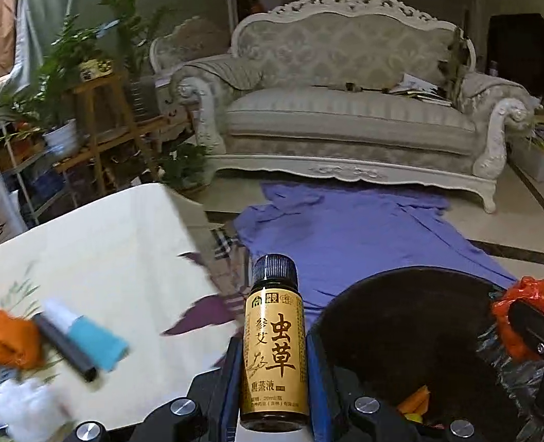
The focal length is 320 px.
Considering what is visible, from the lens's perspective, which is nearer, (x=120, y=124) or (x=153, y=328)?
(x=153, y=328)

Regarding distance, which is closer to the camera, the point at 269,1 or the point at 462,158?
the point at 462,158

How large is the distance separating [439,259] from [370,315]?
996 millimetres

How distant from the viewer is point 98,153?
1.161 m

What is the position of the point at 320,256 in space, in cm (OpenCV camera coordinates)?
(18.5, 13.4, 119.2)

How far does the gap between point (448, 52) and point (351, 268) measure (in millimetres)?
1617

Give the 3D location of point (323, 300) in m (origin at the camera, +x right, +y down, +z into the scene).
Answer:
(0.170, 0.258, 1.007)

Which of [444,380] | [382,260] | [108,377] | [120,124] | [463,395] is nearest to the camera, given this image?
[108,377]

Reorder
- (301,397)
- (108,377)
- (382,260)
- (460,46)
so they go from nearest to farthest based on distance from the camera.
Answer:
1. (301,397)
2. (108,377)
3. (382,260)
4. (460,46)

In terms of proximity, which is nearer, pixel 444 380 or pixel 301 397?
pixel 301 397

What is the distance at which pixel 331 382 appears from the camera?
0.274ft

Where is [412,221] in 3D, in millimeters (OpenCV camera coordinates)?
(648, -15, 1363)

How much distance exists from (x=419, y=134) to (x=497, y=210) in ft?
2.170

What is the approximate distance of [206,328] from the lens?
0.625 ft

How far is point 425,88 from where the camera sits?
1.576m

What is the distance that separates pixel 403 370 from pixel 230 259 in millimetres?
951

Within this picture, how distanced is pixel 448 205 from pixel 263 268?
63.29 inches

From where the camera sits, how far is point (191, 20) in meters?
3.152

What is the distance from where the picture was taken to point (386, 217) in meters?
1.387

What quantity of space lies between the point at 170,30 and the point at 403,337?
375.9 cm

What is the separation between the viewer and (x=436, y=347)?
1.034ft

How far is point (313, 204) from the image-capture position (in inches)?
59.95

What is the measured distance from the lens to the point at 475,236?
1248 mm
